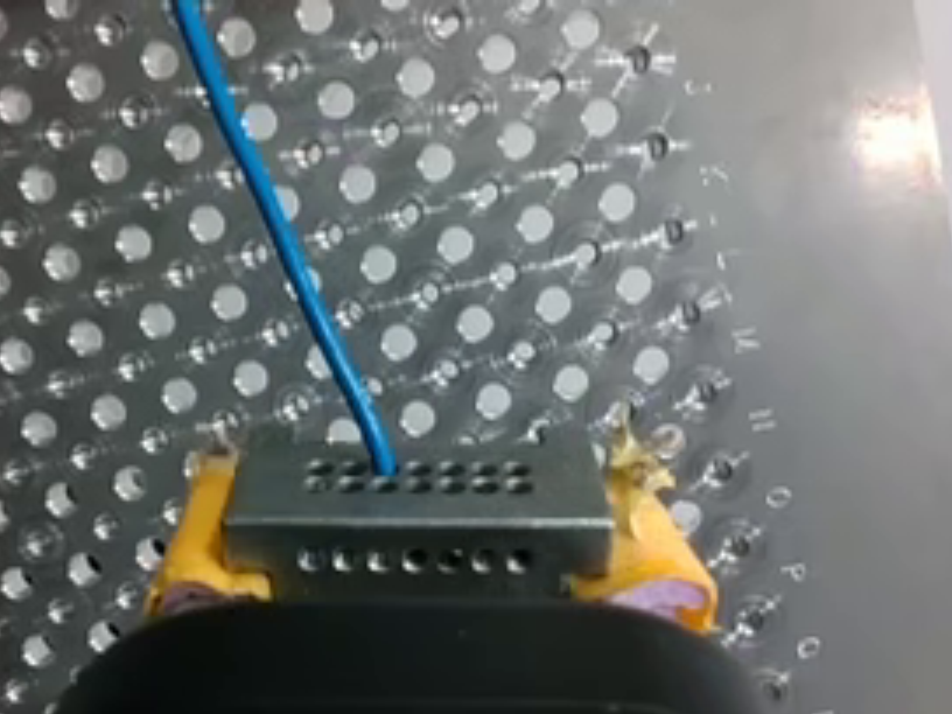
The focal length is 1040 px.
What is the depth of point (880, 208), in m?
0.246
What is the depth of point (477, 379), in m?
0.266
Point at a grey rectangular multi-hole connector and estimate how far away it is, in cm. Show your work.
Location: (484, 523)
Edges: (225, 527), (606, 512)
Size in the image = sqrt((606 - 225)^2 + (527 - 512)^2) = 381 px
Real size: about 4.3 cm
Distance from the camera = focal length * real size / size in the image = 1040 * 4.3 / 381 = 11.7 cm
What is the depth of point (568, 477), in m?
0.123
